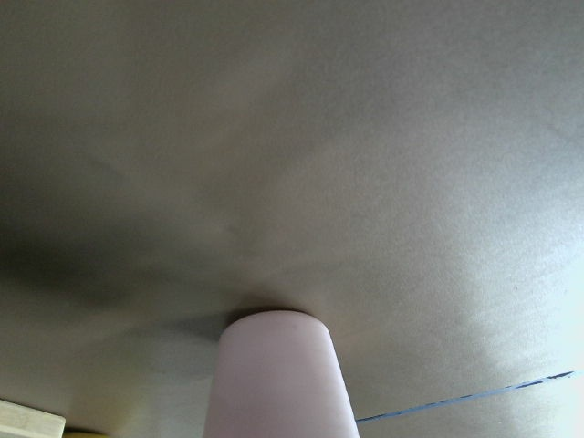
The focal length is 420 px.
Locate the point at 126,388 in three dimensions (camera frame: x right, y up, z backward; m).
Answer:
(-0.107, -0.109, -0.269)

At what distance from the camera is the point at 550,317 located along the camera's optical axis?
243mm

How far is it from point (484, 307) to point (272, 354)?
0.120 meters

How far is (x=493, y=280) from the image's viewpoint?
205 mm

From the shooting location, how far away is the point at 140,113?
11.8cm

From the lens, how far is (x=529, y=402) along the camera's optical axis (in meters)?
0.378

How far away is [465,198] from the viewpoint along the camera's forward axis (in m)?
0.156

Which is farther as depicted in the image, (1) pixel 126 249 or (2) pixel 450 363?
(2) pixel 450 363

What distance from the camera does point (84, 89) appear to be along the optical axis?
0.363ft

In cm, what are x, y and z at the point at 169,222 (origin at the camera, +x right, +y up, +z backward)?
(-4.5, -0.2, -15.3)

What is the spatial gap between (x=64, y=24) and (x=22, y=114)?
0.104ft

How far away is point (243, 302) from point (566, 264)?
0.154 m

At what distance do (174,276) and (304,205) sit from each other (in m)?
0.068

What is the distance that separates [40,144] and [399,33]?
0.105 metres

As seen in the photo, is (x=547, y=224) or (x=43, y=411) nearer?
(x=547, y=224)

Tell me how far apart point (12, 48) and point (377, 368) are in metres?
0.259

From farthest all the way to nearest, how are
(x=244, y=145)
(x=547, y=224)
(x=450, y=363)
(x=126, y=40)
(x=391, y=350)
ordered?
(x=450, y=363) > (x=391, y=350) > (x=547, y=224) > (x=244, y=145) > (x=126, y=40)

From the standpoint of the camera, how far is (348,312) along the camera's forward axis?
21.7cm

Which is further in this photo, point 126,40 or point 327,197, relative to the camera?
point 327,197

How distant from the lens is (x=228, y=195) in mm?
145

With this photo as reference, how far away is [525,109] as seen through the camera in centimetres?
12.8

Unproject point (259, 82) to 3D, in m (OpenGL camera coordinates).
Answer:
(-0.009, 0.036, -0.114)

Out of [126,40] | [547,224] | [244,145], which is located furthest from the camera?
[547,224]
